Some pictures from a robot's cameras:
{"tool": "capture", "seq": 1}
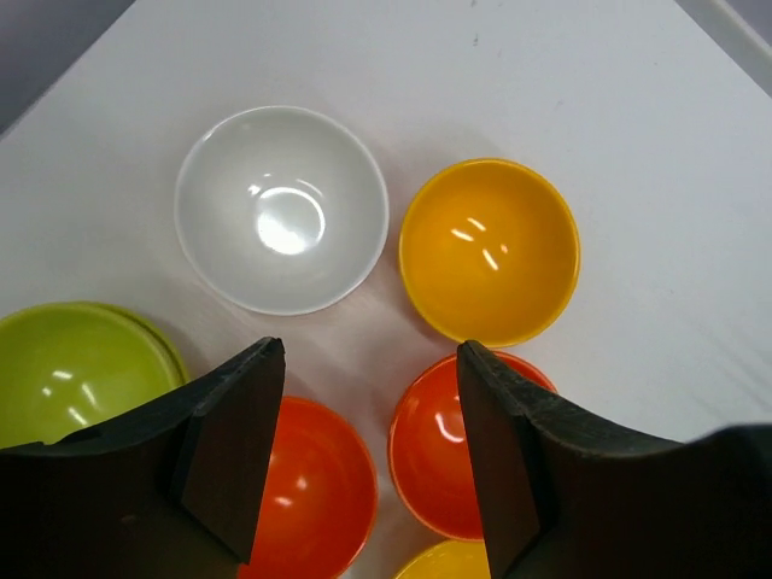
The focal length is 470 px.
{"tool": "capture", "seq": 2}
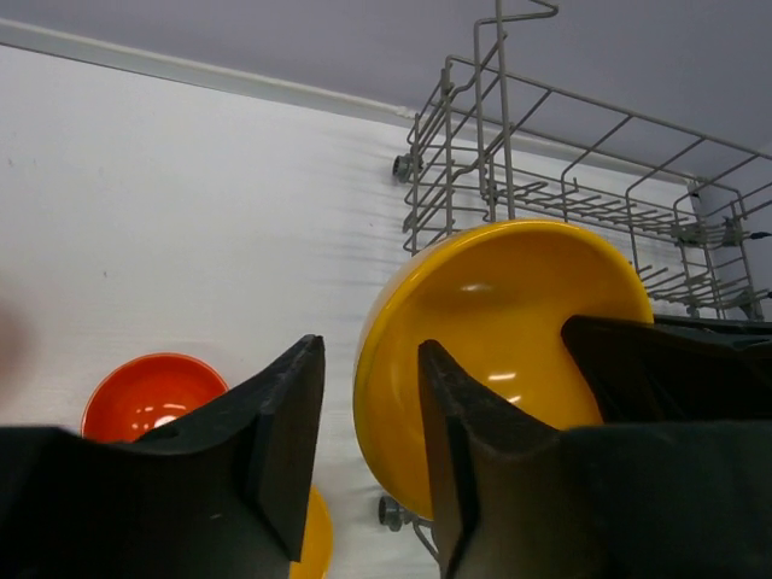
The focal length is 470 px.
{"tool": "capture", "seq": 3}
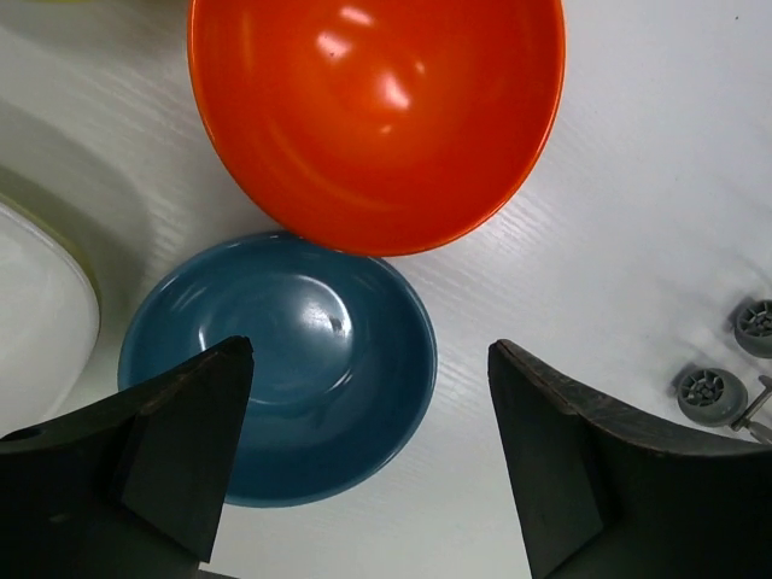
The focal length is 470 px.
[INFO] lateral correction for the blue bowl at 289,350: left
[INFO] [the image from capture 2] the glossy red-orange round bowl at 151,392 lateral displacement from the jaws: left: 193 mm
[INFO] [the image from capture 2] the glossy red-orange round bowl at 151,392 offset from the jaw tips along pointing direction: 104 mm
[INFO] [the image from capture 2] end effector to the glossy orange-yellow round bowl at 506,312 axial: 38 mm
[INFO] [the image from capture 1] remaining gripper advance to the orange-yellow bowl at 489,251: 134 mm
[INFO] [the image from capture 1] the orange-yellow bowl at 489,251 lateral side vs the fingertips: right
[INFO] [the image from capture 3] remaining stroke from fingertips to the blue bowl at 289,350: 34 mm
